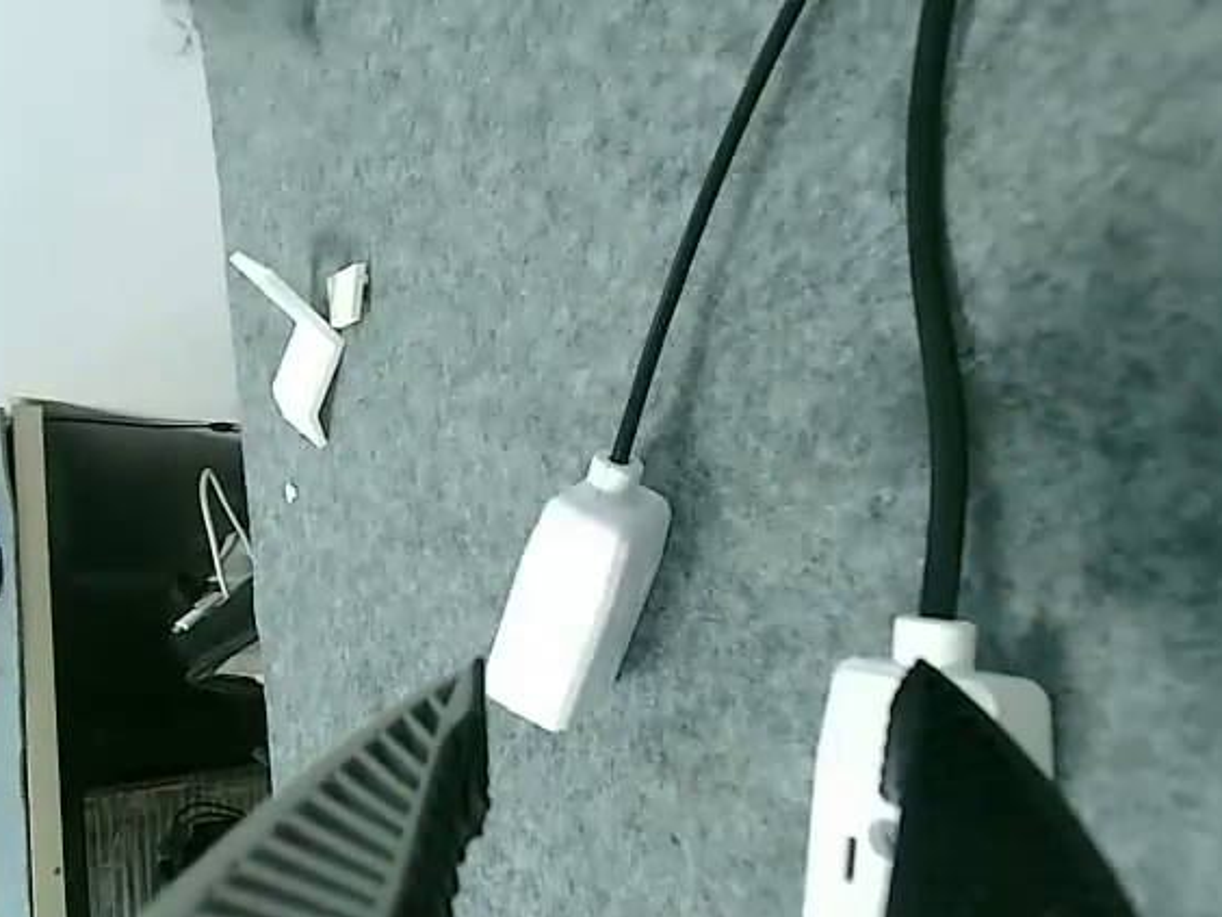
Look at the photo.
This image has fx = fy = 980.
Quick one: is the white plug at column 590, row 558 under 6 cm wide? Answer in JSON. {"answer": true}
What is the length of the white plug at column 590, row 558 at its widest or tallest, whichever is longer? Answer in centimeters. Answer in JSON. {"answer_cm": 5.8}
